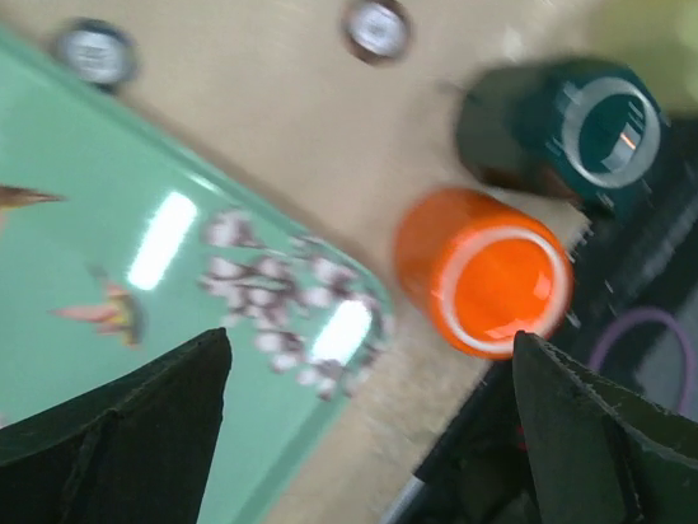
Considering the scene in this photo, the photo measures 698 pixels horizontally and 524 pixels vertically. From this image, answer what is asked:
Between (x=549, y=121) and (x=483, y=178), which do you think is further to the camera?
(x=483, y=178)

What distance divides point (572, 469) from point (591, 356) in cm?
33.5

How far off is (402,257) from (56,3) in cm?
23.2

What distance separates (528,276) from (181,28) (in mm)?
235

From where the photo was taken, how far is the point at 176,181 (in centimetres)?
32.8

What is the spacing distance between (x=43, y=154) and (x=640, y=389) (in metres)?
0.440

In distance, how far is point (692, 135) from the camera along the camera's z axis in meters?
0.363

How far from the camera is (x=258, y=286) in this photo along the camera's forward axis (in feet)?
1.154

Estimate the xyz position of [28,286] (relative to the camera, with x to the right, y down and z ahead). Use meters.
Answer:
(-0.183, 0.014, 0.332)

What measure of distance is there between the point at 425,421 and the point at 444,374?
0.039m

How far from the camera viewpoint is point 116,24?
305mm

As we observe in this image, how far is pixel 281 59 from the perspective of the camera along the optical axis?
320mm

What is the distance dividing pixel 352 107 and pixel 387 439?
234 millimetres

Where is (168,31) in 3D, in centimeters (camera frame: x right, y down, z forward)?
(-9.9, -12.8, 30.9)

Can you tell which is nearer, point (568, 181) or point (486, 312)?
point (568, 181)

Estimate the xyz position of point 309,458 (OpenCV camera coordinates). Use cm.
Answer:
(-2.7, 13.9, 39.2)

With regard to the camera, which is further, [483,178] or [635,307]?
[635,307]

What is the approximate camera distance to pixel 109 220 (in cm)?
32.9

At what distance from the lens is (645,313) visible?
15.51 inches

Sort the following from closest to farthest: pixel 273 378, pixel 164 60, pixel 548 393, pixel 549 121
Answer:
pixel 548 393, pixel 549 121, pixel 164 60, pixel 273 378

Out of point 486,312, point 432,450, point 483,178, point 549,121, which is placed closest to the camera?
point 549,121

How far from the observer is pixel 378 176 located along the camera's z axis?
1.135 feet

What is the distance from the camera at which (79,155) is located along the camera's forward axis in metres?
0.317
